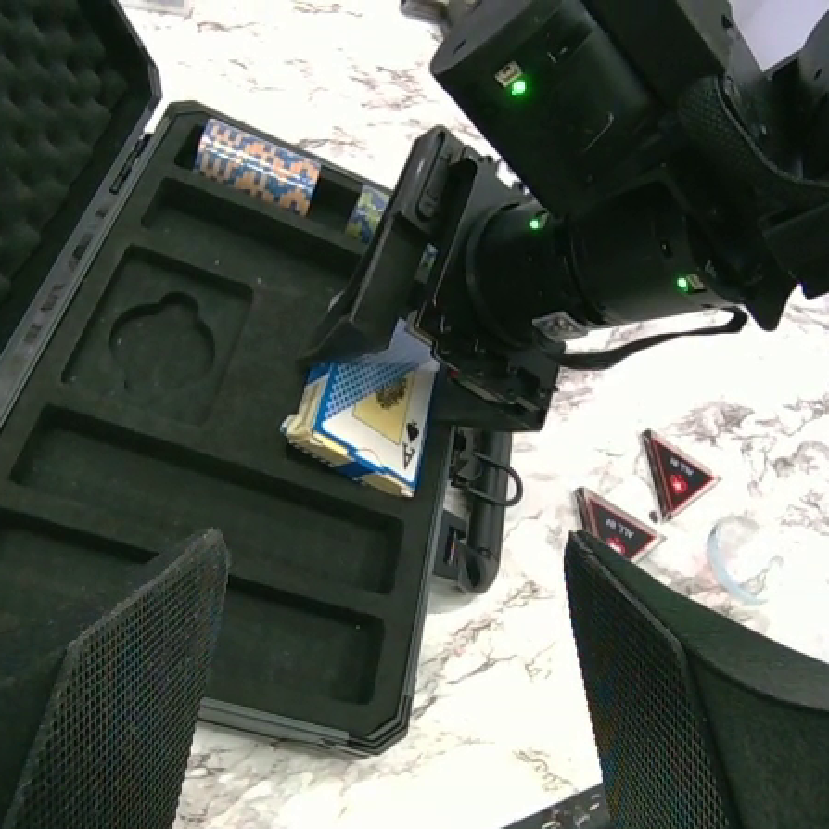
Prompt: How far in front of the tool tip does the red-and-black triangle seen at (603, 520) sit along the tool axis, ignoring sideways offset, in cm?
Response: 19.2 centimetres

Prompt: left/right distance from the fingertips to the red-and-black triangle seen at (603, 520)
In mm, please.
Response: right by 123 millimetres

